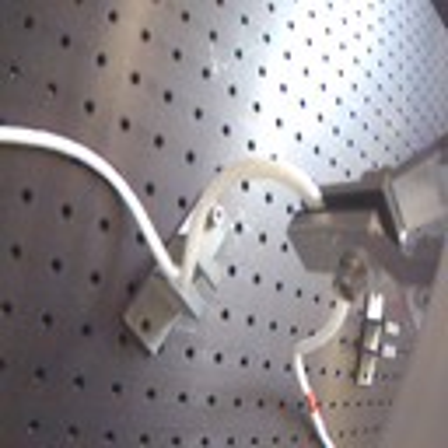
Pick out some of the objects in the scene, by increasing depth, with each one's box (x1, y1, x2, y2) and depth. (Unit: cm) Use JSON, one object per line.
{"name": "white cable", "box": [0, 126, 178, 280], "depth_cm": 17.2}
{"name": "metal bracket", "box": [122, 206, 231, 354], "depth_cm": 23.2}
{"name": "metal bracket", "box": [357, 294, 399, 385], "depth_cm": 37.7}

